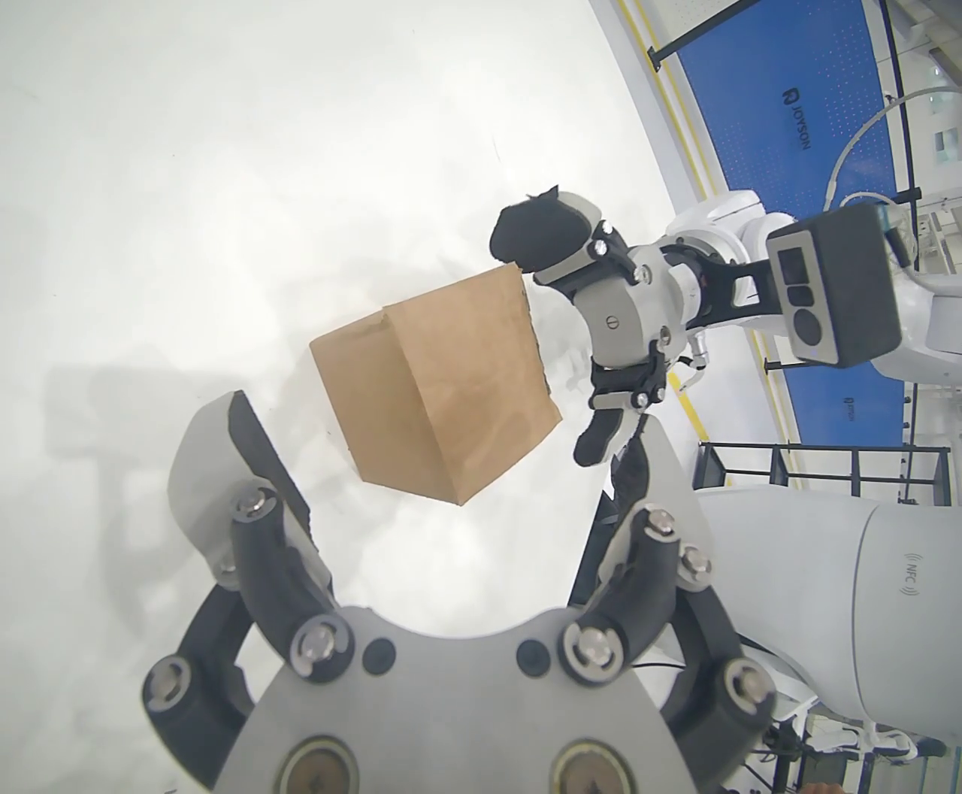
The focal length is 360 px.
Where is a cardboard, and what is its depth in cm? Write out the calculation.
Pixel: (436, 384)
Edge pixels: (411, 299), (478, 491)
Apparent size = √((478 − 411)² + (491 − 299)²) = 203 px
True size ≈ 7.9 cm
Depth = focal length × true size ÷ apparent size = 360 × 7.9 ÷ 203 = 14.0 cm
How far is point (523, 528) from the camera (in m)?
0.29
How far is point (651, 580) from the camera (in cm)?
6.9
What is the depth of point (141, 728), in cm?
12.9
